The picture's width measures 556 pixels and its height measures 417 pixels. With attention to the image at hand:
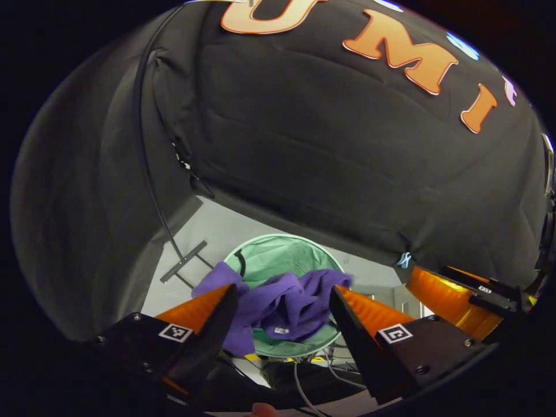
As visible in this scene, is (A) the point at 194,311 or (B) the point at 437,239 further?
(B) the point at 437,239

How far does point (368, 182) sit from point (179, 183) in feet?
1.998

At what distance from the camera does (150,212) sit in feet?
1.603

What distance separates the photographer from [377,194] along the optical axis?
529mm

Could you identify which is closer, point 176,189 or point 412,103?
point 412,103

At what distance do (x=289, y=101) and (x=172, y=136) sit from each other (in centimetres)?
36.7

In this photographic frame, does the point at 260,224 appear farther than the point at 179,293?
Yes

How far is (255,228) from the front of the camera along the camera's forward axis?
0.634 meters

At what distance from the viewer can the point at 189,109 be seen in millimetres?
442

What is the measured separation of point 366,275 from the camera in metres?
0.658

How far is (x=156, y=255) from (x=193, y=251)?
0.141 metres

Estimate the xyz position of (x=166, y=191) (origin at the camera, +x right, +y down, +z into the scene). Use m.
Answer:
(-0.361, -0.062, 0.520)

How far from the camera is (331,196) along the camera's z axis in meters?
0.574

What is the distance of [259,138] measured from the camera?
48.0 cm

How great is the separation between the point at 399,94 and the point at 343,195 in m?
0.391

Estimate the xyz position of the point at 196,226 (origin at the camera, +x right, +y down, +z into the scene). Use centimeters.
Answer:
(-28.2, 6.8, 59.4)

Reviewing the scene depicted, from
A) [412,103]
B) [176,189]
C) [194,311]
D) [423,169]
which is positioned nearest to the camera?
[194,311]

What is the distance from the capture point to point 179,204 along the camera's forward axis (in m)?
0.584

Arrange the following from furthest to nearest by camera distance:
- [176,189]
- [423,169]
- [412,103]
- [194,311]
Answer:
[176,189] > [423,169] > [412,103] > [194,311]

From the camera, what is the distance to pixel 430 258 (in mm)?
712

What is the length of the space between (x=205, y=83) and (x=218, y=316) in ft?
1.926

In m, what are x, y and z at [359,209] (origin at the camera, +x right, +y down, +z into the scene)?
(0.278, 0.005, 0.589)

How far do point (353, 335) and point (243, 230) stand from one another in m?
0.562
